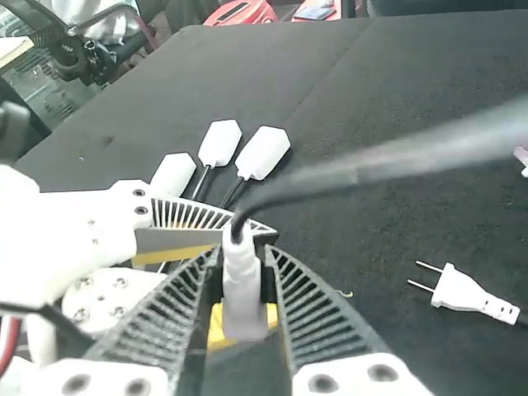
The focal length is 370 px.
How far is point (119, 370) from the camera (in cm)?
7.3
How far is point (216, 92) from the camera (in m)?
0.435
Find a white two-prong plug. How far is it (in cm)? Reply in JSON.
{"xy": [240, 289], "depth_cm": 11.1}
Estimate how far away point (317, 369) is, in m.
0.075
